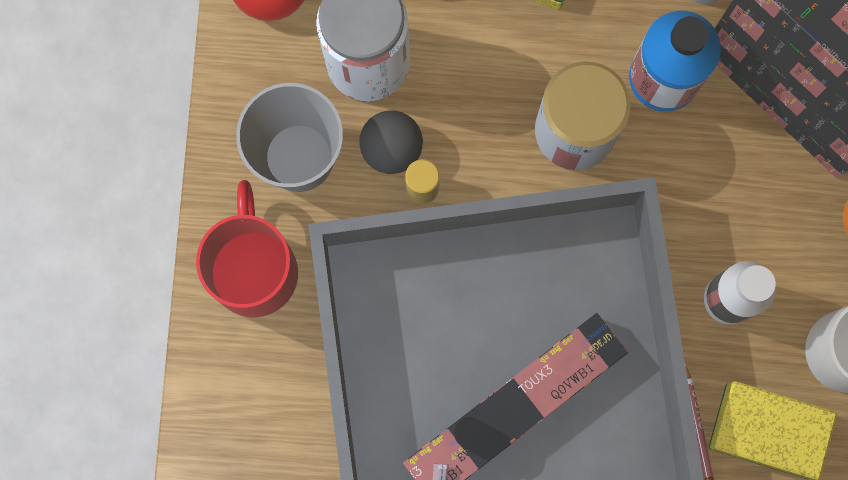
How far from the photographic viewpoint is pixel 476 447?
1.324 metres

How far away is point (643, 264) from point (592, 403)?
133 mm

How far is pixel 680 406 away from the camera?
1.313 m

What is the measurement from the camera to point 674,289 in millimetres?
1403

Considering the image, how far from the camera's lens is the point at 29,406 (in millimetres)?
2170

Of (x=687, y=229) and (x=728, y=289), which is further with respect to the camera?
(x=687, y=229)

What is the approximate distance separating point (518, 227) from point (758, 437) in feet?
0.916

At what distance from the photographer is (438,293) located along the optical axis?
55.11 inches

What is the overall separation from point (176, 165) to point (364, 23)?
3.228ft

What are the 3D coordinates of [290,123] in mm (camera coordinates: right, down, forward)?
(-121, -105, 1413)

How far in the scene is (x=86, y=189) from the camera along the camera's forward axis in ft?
7.264

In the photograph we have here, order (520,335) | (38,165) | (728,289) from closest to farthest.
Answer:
(728,289), (520,335), (38,165)

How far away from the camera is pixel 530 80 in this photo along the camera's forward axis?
1.431 m

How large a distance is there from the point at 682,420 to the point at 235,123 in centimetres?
48.0

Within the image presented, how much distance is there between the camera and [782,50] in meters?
1.281

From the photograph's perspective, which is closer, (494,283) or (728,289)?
(728,289)

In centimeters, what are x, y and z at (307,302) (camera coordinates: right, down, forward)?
(-10.5, 5.6, 140.2)
